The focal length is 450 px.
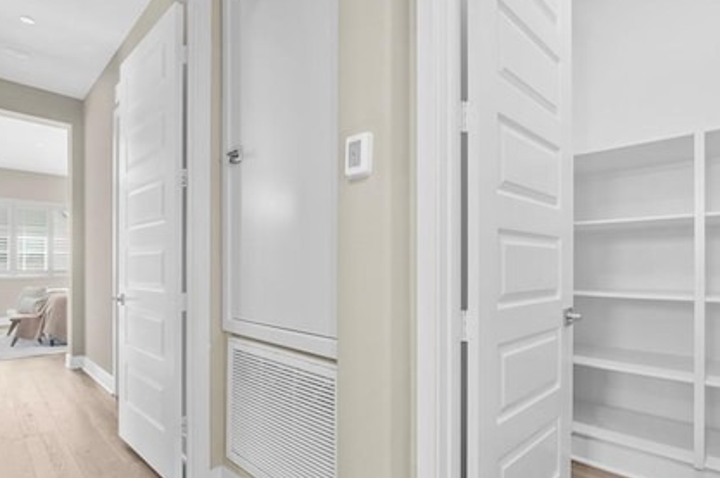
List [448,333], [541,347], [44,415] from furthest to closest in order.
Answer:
[44,415]
[541,347]
[448,333]

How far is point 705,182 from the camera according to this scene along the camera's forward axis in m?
2.07

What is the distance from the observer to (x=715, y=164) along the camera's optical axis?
2.23 meters

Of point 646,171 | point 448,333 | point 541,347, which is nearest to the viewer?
point 448,333

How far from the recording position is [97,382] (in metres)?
4.03

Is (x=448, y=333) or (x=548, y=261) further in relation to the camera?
(x=548, y=261)

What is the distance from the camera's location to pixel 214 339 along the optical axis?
6.79 feet

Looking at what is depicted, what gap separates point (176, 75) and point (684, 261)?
2721mm

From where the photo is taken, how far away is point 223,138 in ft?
7.07

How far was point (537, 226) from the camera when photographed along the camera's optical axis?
148 cm

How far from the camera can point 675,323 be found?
231 cm

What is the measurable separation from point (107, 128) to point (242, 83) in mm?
2637

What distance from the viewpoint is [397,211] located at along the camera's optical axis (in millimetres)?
1198

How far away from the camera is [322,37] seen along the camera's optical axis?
1.64 m

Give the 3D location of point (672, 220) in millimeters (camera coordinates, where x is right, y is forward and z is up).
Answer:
(1542, 2144, 88)

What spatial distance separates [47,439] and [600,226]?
3487mm

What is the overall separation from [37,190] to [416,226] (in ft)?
30.1

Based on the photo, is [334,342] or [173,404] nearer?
[334,342]

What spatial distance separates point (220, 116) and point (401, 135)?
125 cm

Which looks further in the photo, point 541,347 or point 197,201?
point 197,201

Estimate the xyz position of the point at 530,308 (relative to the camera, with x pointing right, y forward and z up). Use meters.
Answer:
(0.56, 1.41, -0.23)

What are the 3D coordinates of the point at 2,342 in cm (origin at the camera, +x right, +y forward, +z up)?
(-466, 601, -138)

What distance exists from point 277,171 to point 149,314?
1122mm
